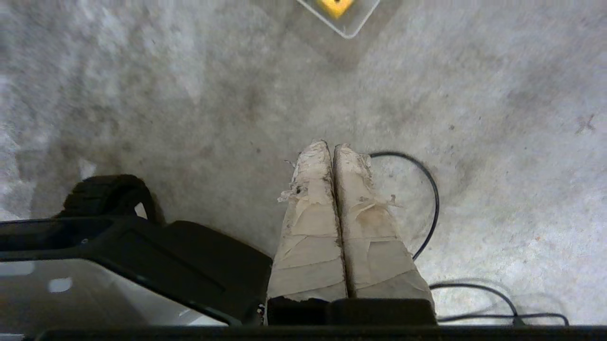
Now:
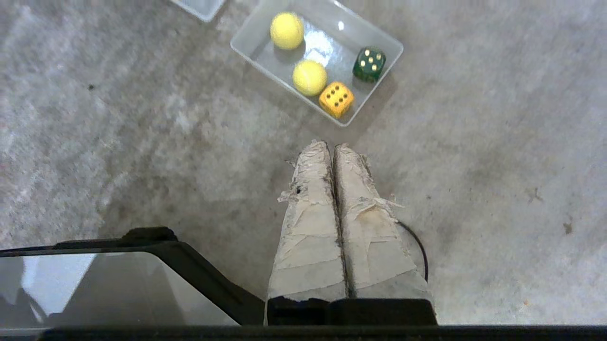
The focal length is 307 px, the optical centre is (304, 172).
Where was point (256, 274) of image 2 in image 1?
[242, 217]
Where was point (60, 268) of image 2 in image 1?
out of view
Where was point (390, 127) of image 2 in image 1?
[414, 29]
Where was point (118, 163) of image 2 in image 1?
[39, 88]
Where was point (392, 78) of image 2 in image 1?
out of view
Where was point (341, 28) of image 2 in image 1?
out of view
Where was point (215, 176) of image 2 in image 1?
[175, 105]
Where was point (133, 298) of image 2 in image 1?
[81, 306]
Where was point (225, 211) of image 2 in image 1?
[196, 149]
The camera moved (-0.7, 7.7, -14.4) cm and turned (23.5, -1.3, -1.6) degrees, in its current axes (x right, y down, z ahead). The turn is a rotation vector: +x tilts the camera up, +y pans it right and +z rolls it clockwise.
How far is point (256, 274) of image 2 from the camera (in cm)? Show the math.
In image 1: (242, 217)
Lens distortion: small
With the camera's turn undone = (242, 217) rotated by (-23.5, 1.3, 1.6) degrees = (236, 360)
Disparity in y = 360 − 274 = 86 px
Pixels from centre = 360 − 172 = 188 px
Depth = (focal length × move down − pixels from centre × move ahead) ÷ disparity = (307 × 7.7 − 188 × (-14.4)) ÷ 86 = (2363.9 − (-2707.2)) ÷ 86 = 5071.1 ÷ 86 = 59.0 cm
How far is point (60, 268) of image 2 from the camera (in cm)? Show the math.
In image 1: out of view, so can't triangulate
Depth by eye ≈ 37.3 cm
